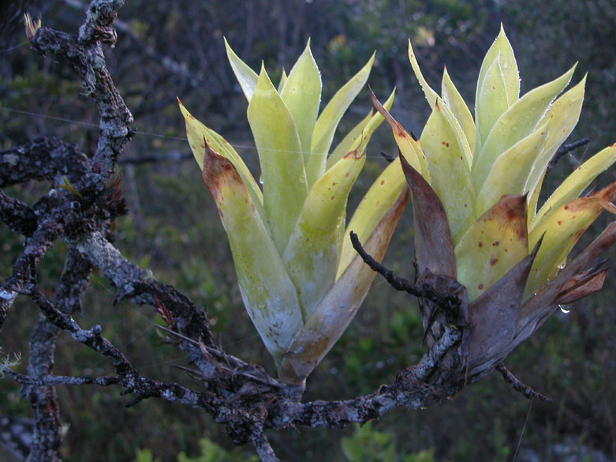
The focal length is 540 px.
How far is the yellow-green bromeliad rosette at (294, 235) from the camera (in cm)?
52.6
